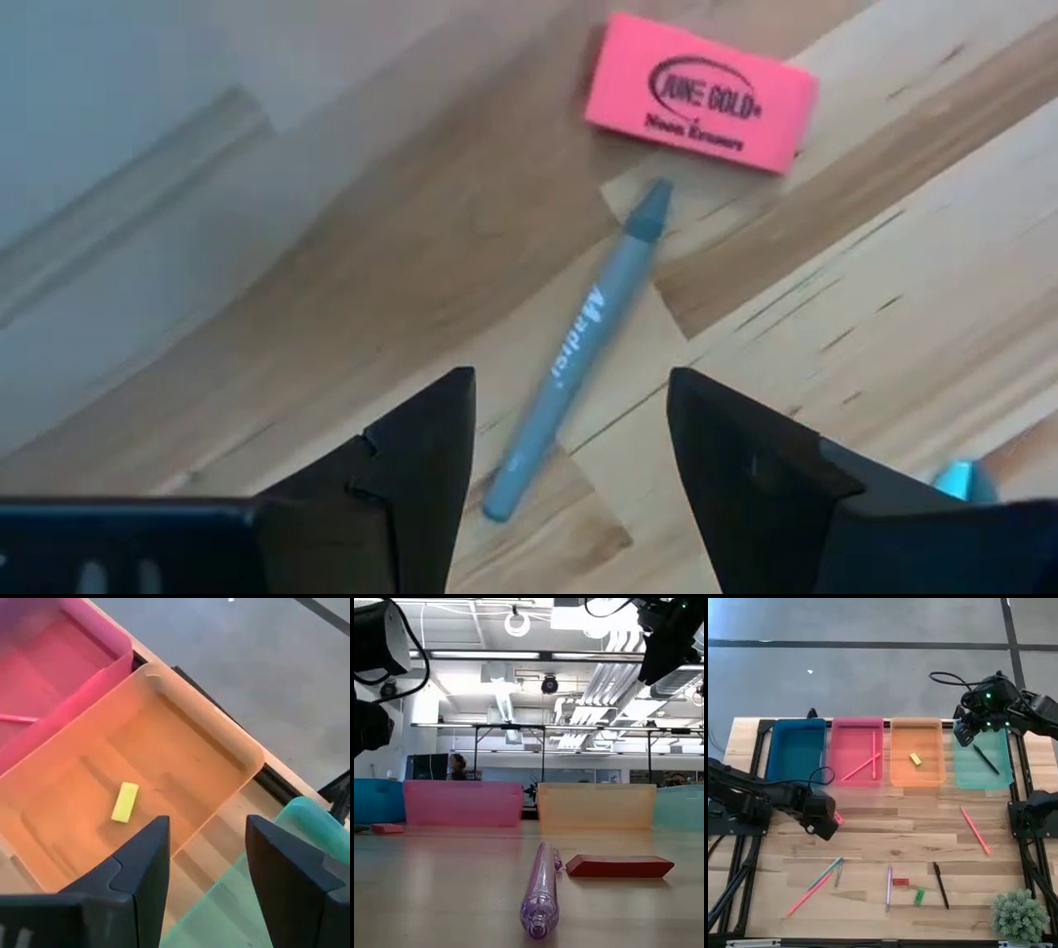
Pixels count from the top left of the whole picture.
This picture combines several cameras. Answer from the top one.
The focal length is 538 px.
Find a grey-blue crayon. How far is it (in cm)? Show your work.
Pixel: (577, 371)
Edges: (493, 518), (671, 184)
Size in pixels = sqrt((671 - 493)^2 + (518 - 184)^2) = 378 px
Real size ≈ 9.1 cm
Distance from the camera = focal length * real size / size in pixels = 538 * 9.1 / 378 = 13.0 cm
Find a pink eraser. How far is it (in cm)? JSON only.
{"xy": [699, 115], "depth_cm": 10.8}
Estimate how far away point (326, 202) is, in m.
0.11
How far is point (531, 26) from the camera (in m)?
0.11
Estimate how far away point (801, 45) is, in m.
0.12
